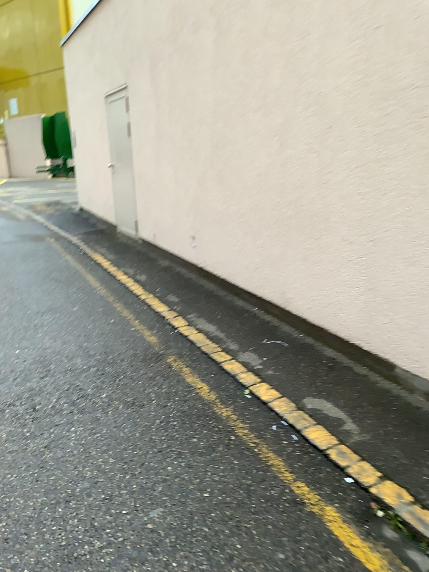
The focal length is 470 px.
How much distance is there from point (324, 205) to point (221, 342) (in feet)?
4.00

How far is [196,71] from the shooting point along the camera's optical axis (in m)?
4.53

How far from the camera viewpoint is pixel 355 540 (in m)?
1.78

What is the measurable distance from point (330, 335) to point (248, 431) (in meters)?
1.13

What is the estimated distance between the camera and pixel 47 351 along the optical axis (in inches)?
133

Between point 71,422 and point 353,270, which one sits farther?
point 353,270

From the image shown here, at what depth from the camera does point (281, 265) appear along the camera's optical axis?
145 inches

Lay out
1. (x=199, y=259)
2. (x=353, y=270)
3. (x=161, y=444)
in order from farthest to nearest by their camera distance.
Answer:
(x=199, y=259) > (x=353, y=270) > (x=161, y=444)

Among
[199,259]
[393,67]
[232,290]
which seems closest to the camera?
[393,67]

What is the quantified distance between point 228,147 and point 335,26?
1.53m

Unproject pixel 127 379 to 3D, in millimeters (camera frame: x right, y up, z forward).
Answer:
(-542, -630, 2986)

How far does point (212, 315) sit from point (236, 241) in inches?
28.3

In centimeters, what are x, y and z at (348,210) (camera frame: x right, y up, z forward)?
(84, 43, 294)

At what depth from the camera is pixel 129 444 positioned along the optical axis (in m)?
2.33

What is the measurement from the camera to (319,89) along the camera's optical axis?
119 inches

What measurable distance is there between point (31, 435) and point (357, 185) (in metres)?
2.28

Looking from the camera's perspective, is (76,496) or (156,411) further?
(156,411)

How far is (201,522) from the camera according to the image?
186 cm

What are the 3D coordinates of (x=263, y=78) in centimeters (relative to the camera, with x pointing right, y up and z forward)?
(37, 150, 354)

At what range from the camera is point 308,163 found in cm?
322

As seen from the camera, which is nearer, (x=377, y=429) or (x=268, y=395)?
(x=377, y=429)

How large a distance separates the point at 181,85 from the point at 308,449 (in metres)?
3.93

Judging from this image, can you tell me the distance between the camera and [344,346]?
319cm
